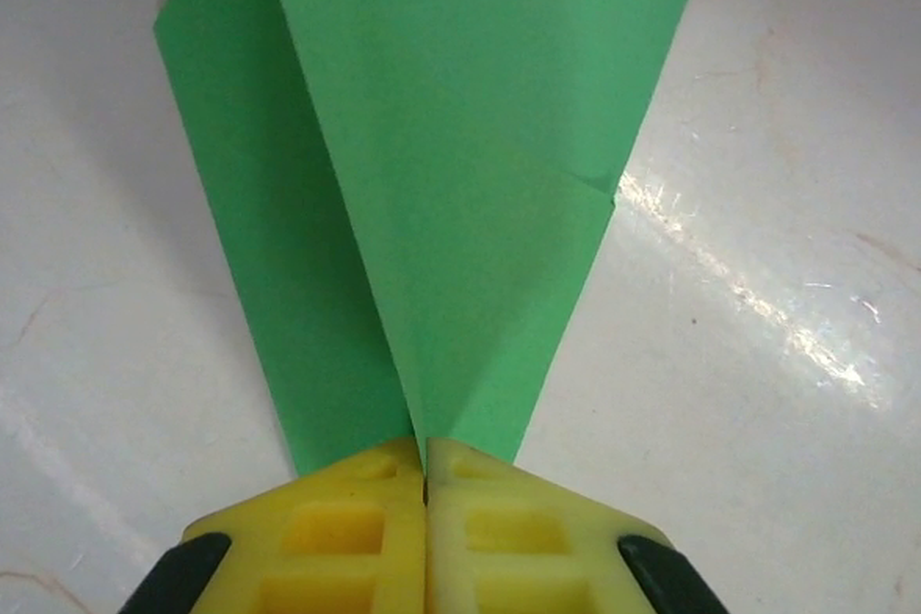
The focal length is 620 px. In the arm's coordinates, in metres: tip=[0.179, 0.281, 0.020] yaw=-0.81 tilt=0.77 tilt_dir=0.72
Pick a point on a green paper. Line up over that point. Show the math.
Green paper: pixel (226, 49)
Where the gripper would land: (423, 466)
Error right in the picture ≈ -0.040 m
Error up in the picture ≈ 0.080 m
Picture right, in the arm's axes = (cos(yaw), sin(yaw)) = (cos(-0.81), sin(-0.81)) = (0.689, -0.724)
Picture up, in the arm's axes = (-sin(yaw), cos(yaw)) = (0.724, 0.689)
Move = error right × picture right + error up × picture up = -0.040 × (0.689, -0.724) + 0.080 × (0.724, 0.689) = (0.030, 0.084) m
New position = tip + move = (0.179, 0.281) + (0.030, 0.084) = (0.209, 0.365) m
Distance to move = √(0.030² + 0.084²) = 0.089 m
Lined up before moving (within 0.02 m)? 0.089 ≥ 0.02, so no
